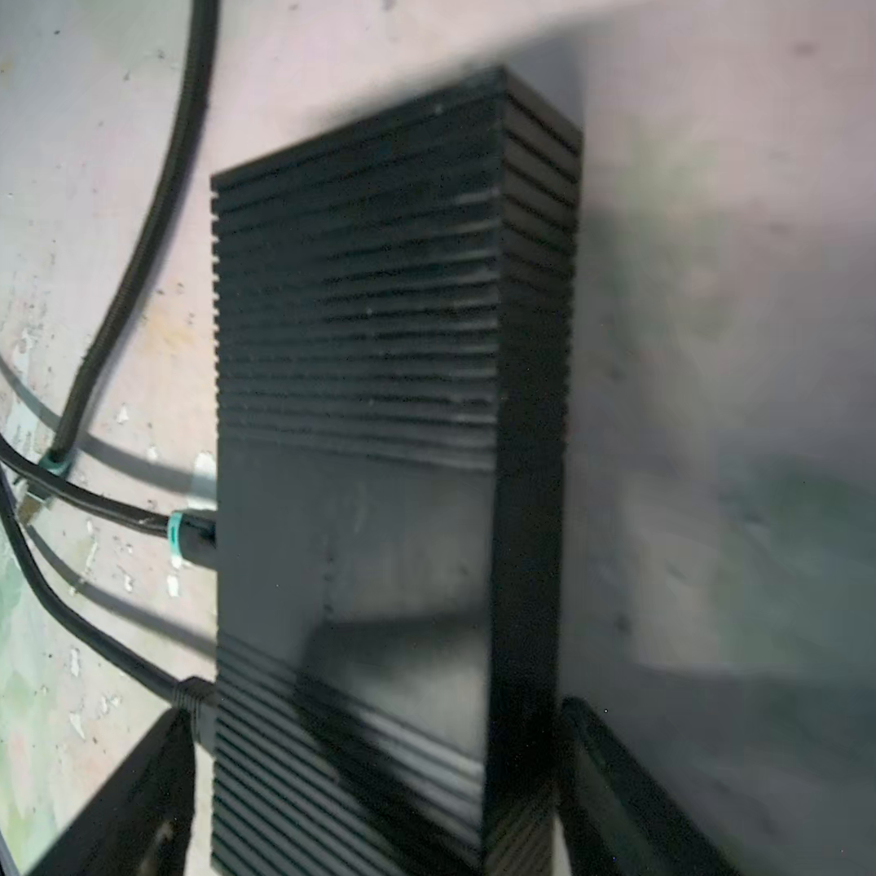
In Hebrew reading order, which of the switch or the teal-banded plug would be read first?
a: the teal-banded plug b: the switch
Answer: b
If a grayscale depth render shows close things white and distant things black, which would be blacker, the teal-banded plug or the switch?
a: the teal-banded plug b: the switch
Answer: a
If you walked around to the far side and faced the camera, would the teal-banded plug be on your left or right relative to the switch?
a: left b: right
Answer: b
Someone ordered these by distance from the lens, farthest first: the teal-banded plug, then the switch. Is that wrong or correct?
a: correct b: wrong
Answer: a
